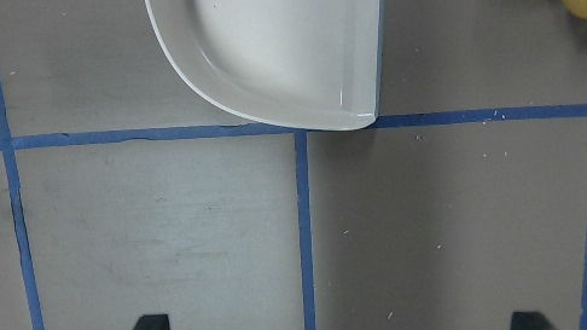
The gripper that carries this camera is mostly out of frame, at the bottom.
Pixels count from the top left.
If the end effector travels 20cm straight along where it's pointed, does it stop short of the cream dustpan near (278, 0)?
yep
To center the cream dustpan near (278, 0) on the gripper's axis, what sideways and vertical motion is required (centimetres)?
left by 3.4cm / up by 11.6cm
